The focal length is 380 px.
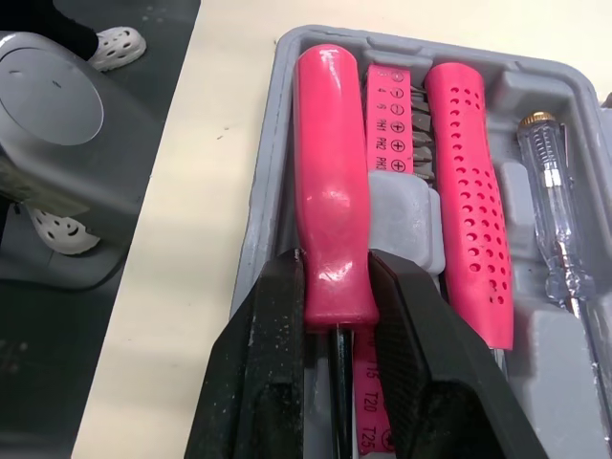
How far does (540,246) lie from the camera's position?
12.6cm

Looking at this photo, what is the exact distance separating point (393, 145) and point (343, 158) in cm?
3.1

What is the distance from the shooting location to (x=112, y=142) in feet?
0.773

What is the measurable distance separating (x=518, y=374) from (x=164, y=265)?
0.370ft

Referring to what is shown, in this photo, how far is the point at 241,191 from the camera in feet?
0.452

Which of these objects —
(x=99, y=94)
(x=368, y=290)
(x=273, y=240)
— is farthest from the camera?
(x=99, y=94)

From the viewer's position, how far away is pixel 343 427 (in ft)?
0.284

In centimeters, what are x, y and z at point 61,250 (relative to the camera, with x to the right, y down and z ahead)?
(-50.7, 3.4, 78.6)

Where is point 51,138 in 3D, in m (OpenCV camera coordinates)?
(-0.138, -0.053, 0.205)

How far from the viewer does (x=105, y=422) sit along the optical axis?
0.106 m

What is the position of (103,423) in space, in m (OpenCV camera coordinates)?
(-0.056, 0.054, 0.106)

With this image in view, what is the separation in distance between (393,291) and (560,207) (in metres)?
0.089

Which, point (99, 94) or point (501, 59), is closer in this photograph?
point (501, 59)

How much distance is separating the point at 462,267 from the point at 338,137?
53mm

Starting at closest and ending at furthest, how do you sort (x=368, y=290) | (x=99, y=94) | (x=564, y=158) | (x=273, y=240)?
(x=368, y=290) < (x=273, y=240) < (x=564, y=158) < (x=99, y=94)

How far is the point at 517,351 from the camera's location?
0.107 metres

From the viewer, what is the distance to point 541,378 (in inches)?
4.06

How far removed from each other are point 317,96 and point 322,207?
37 millimetres

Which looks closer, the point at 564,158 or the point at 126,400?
the point at 126,400

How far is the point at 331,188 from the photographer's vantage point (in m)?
0.099

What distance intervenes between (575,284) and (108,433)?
147mm

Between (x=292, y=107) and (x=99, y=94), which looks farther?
(x=99, y=94)

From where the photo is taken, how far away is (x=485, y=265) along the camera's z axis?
11.0 centimetres
